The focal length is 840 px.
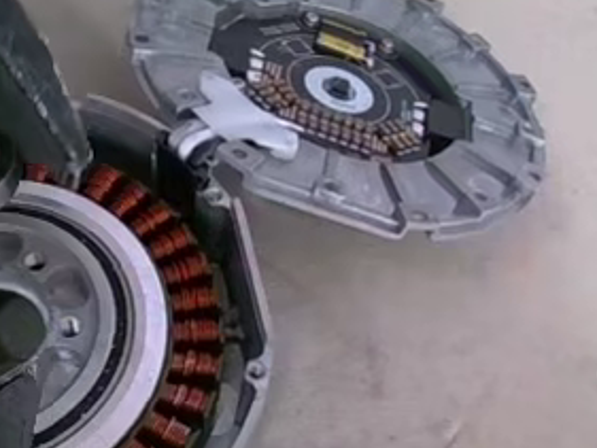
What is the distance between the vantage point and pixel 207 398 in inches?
3.91

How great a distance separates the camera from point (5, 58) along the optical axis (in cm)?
10.4

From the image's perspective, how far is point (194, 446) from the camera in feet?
0.317

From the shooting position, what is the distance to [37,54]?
106 mm

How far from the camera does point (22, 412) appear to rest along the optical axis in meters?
0.095

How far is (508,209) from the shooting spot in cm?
11.3
